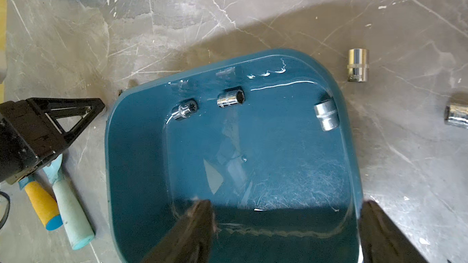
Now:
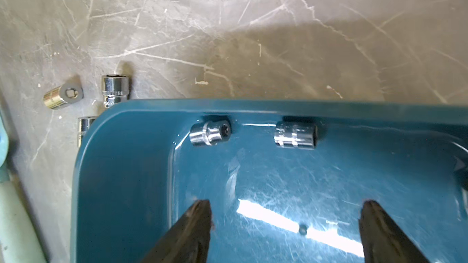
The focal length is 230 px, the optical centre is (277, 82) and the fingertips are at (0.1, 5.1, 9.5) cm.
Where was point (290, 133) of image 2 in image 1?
[225, 97]
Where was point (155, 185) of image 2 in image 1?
[155, 152]
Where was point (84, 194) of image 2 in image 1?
[112, 162]
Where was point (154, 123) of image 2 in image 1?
[149, 105]
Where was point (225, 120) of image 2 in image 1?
[192, 100]
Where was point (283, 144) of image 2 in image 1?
[223, 106]
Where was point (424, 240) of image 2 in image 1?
[306, 144]
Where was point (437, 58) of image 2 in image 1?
[300, 37]
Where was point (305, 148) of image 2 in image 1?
[235, 105]
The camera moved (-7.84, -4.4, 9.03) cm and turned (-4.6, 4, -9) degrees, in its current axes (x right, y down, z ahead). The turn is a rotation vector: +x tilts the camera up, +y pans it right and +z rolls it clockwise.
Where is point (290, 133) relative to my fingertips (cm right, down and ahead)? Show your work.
Same point in image 1: (225, 97)
Lens distortion: small
Without the rotation = (225, 97) rotated by (4.6, -4, 9) degrees = (208, 69)
Shift in x = 208 − 290 = -82 px
Pixels from centre = 208 − 277 = -69 px
Depth = (focal length × move right − pixels from centre × move ahead) ÷ shift = (230 × (-7.84) − (-69) × 9.03) ÷ (-82) = (-1803.2 − (-623.07)) ÷ (-82) = -1180.13 ÷ (-82) = 14.4 cm
Right of the camera ≈ 0.8 cm
Down from the camera ≈ 3.0 cm
From the fingertips = (right, down, depth) − fingertips = (0.8, 3.0, 14.4) − (0.1, 5.1, 9.5) = (0.7, -2.1, 4.9) cm
Between the fingers? no
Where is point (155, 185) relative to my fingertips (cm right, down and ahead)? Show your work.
Same point in image 1: (155, 152)
Lens distortion: small
Without the rotation = (155, 152) rotated by (4.6, -4, 9) degrees = (128, 113)
Shift in y = 113 − 185 = -72 px
Pixels from centre = 113 − 82 = 31 px
Depth = (focal length × move down − pixels from centre × move ahead) ÷ shift = (230 × (-4.4) − 31 × 9.03) ÷ (-72) = (-1012 − 279.93) ÷ (-72) = -1291.93 ÷ (-72) = 17.9 cm
Right of the camera ≈ -9.6 cm
Down from the camera ≈ 7.5 cm
From the fingertips = (right, down, depth) − fingertips = (-9.6, 7.5, 17.9) − (0.1, 5.1, 9.5) = (-9.7, 2.4, 8.4) cm
Between the fingers? no
